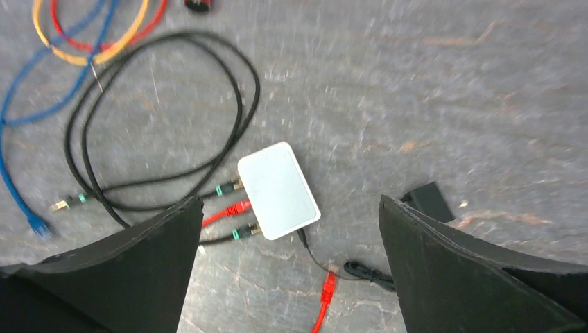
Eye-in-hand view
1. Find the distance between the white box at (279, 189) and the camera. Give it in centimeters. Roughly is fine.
36 centimeters.
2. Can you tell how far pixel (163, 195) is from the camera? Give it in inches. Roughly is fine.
15 inches.
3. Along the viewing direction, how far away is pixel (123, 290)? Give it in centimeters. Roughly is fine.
8 centimeters.
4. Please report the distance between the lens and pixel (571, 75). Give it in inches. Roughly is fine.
16 inches.
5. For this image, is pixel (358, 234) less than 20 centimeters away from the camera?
No.
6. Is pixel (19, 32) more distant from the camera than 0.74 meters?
No.
